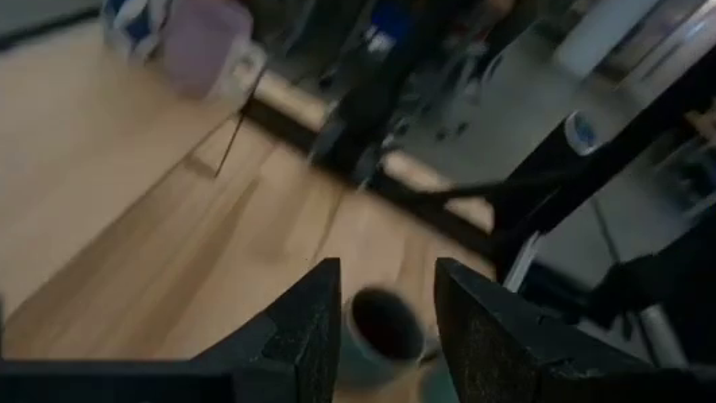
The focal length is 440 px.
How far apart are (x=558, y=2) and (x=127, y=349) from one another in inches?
218.31

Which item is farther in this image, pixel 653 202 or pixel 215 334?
pixel 653 202

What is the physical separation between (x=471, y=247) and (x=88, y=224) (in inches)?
26.50

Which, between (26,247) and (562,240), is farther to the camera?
(562,240)

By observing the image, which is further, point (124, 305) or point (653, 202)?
point (653, 202)

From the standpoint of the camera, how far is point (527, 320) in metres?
0.072

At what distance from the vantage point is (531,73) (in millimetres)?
5166

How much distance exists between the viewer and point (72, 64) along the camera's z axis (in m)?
0.460

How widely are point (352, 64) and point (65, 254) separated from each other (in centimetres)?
269.7

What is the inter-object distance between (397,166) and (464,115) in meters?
2.815

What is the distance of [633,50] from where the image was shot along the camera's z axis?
4.800 metres

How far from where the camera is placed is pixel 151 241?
1.742 ft

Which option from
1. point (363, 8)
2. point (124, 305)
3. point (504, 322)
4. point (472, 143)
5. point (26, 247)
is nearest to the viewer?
point (504, 322)

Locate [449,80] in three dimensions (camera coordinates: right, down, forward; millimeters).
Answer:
(652, -863, 3117)

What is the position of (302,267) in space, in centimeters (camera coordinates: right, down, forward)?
(-7.9, 9.4, 62.1)

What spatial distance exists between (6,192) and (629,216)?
4567 millimetres

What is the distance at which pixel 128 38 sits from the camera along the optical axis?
1.617ft

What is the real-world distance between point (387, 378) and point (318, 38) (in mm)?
3160

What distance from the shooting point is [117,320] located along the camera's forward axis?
17.72 inches

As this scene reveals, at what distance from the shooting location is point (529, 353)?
0.062 metres

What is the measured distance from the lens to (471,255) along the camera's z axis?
84.6 centimetres

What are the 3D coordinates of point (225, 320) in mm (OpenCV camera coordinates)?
(-155, 139, 509)

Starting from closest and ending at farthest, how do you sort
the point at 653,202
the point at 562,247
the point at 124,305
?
1. the point at 124,305
2. the point at 562,247
3. the point at 653,202
